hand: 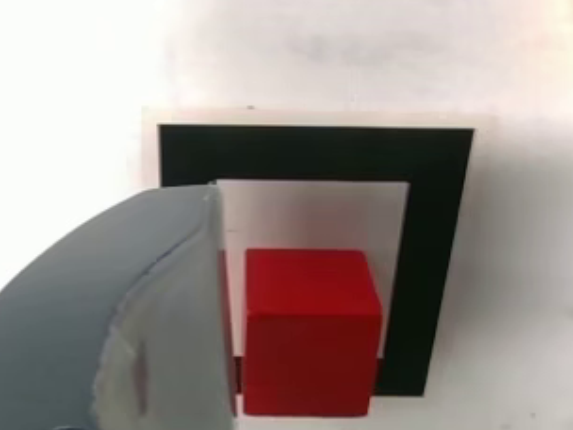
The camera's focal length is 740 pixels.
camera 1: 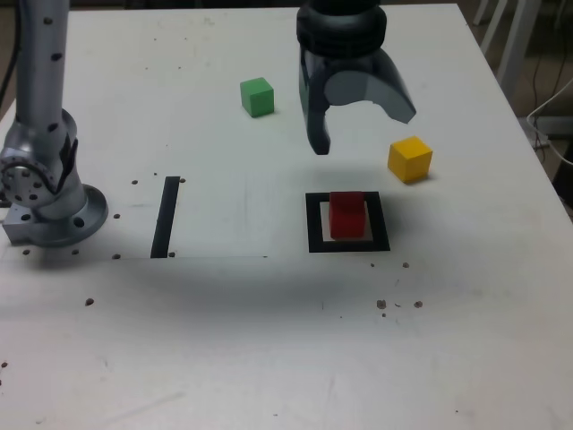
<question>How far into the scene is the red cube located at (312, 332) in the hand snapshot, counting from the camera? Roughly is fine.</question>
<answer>Close to 22 cm.</answer>
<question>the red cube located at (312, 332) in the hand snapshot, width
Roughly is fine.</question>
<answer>About 4 cm.</answer>
